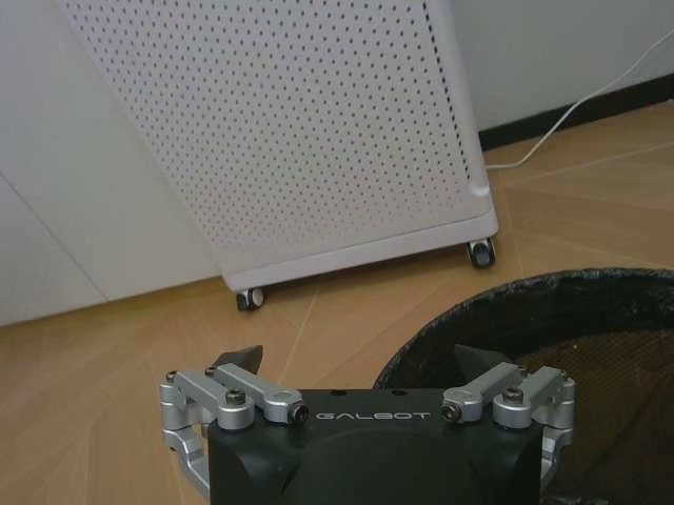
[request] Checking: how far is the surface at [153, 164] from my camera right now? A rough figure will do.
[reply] Somewhere near 81 centimeters.
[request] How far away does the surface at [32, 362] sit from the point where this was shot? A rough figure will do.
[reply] That's 114 centimeters.
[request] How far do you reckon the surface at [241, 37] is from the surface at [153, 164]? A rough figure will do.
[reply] Close to 34 centimeters.
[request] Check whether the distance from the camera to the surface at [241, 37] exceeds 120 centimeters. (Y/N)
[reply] N
